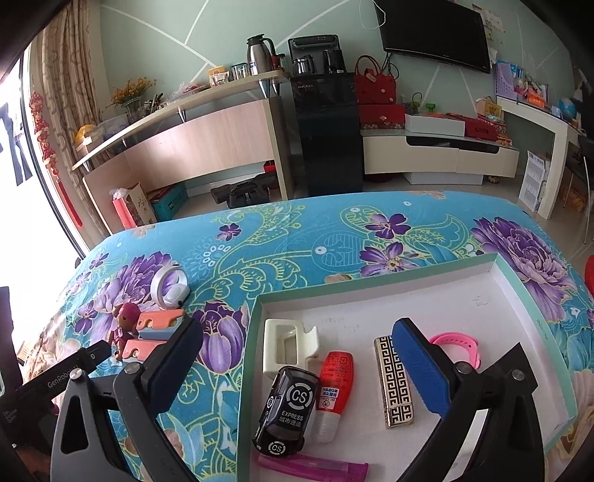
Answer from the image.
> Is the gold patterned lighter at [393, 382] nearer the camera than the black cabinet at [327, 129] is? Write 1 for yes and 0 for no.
1
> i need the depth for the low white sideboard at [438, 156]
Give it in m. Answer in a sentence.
From the viewpoint of this photo, the low white sideboard at [438, 156] is 1.087 m away.
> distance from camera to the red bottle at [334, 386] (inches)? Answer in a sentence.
The camera is separated from the red bottle at [334, 386] by 5.9 in.
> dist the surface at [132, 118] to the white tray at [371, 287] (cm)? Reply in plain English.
Straight-line distance, the surface at [132, 118] to the white tray at [371, 287]: 187.2 cm.
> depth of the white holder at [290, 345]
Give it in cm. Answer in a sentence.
The range from the camera to the white holder at [290, 345] is 18.0 cm.
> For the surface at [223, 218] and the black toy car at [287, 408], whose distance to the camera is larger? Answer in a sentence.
From the camera's viewpoint, the farther of the surface at [223, 218] and the black toy car at [287, 408] is the surface at [223, 218].
